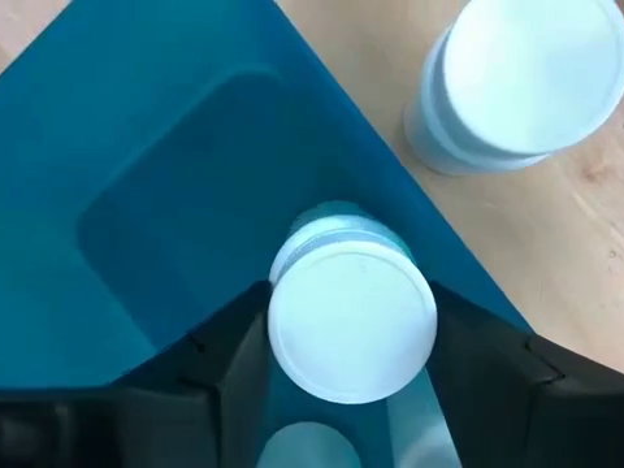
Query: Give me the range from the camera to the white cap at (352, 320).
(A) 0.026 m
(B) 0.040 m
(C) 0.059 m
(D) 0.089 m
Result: D
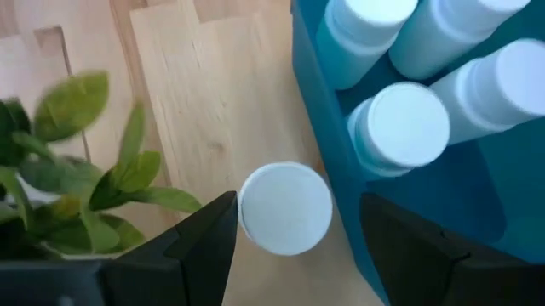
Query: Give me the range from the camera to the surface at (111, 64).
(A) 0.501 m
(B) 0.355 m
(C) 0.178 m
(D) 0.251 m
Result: C
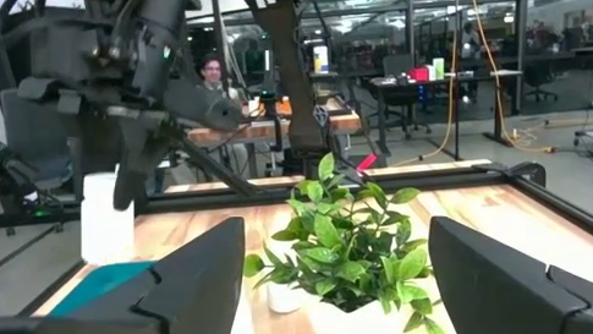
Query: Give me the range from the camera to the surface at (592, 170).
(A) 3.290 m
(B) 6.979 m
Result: A
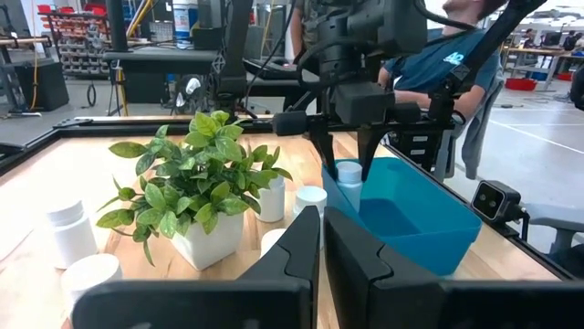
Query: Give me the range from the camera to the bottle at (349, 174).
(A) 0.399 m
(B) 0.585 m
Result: A
